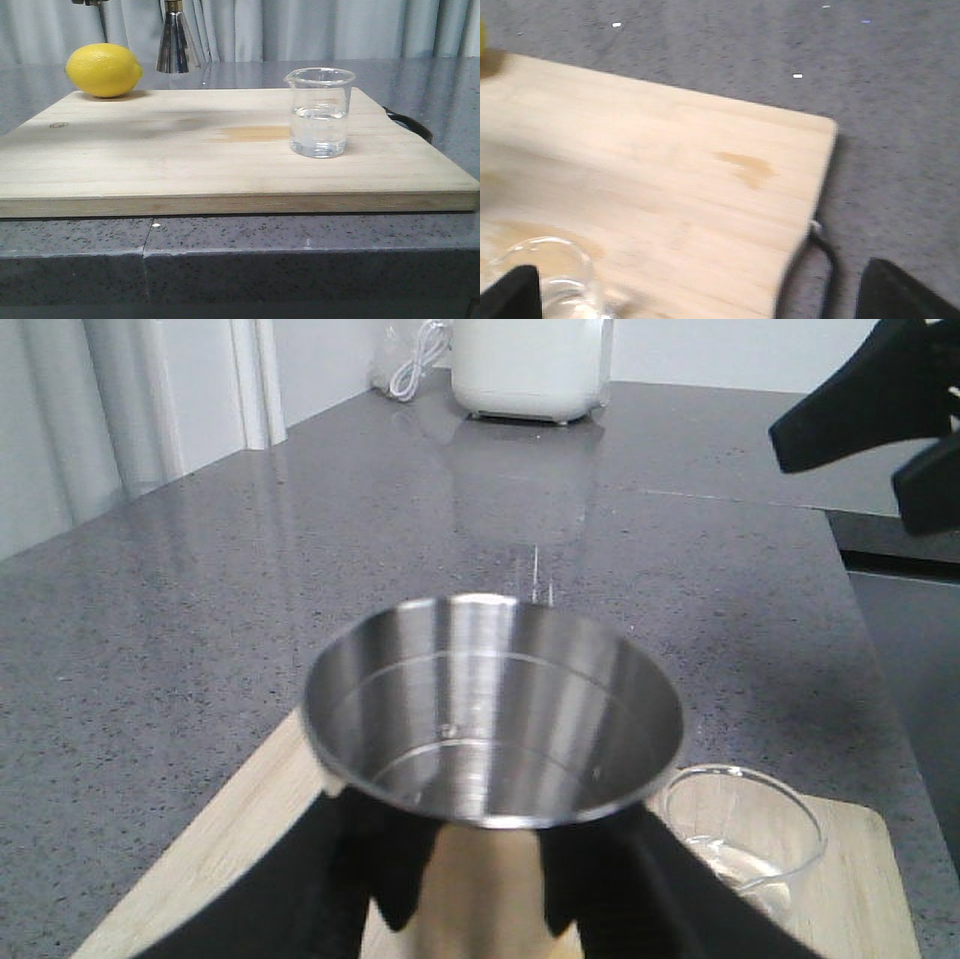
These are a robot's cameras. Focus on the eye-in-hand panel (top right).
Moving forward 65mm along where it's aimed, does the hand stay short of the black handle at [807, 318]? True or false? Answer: true
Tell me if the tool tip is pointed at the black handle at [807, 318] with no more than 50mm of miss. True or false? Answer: false
